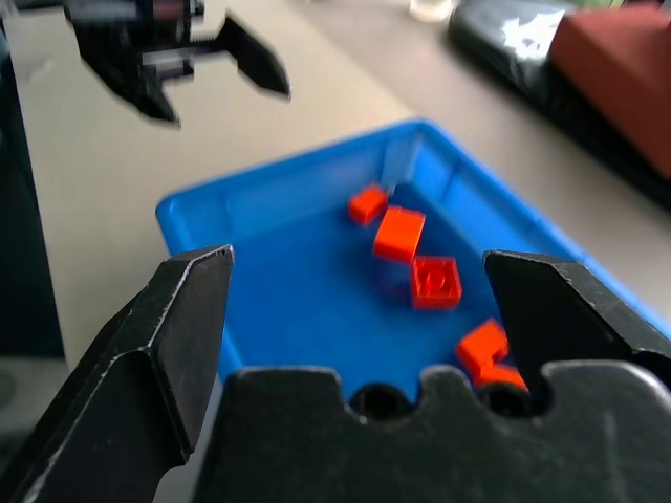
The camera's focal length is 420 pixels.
To grasp the orange toy brick near (396,240), the gripper must open about 3.0 centimeters.
